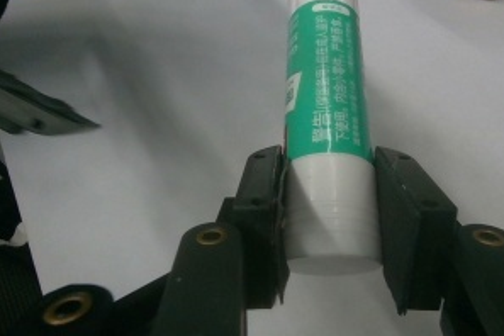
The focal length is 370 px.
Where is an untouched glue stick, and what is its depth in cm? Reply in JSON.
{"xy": [330, 197], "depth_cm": 7.4}
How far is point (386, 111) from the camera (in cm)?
20.6
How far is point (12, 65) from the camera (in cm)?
27.4
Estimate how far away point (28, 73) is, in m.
0.267
